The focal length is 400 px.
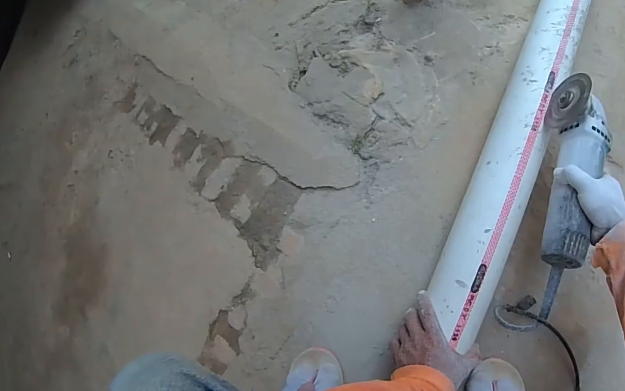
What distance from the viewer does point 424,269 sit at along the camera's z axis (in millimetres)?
571

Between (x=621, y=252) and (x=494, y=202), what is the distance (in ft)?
0.61

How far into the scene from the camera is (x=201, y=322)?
27.25 inches

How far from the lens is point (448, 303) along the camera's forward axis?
0.47 m

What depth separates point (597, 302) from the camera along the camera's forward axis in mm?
473

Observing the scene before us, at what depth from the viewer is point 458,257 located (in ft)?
1.57

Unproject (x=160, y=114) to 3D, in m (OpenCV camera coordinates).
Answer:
(-0.351, -0.181, 0.827)

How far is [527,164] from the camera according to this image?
47.0cm

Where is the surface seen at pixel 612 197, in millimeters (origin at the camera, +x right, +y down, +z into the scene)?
(323, -5, 339)

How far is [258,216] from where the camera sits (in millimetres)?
692

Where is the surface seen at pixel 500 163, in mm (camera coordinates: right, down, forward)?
(248, -47, 484)

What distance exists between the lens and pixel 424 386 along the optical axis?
397 mm

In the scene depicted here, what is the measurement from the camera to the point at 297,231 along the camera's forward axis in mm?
663
